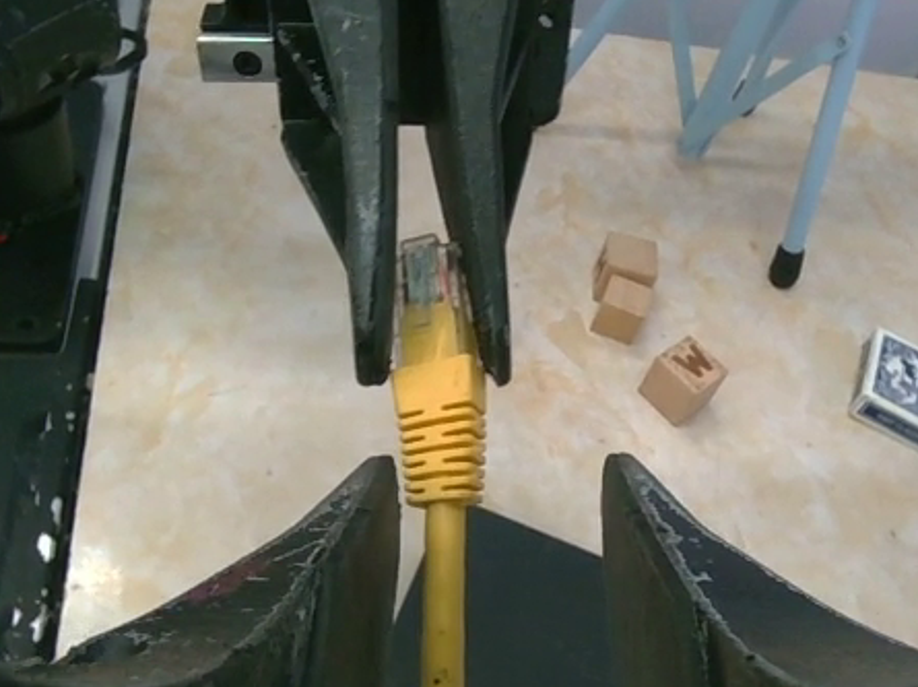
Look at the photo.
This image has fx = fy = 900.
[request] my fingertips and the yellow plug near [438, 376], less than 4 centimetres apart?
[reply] yes
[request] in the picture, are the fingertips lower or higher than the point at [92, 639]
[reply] higher
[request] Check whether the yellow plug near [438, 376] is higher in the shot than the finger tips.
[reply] yes
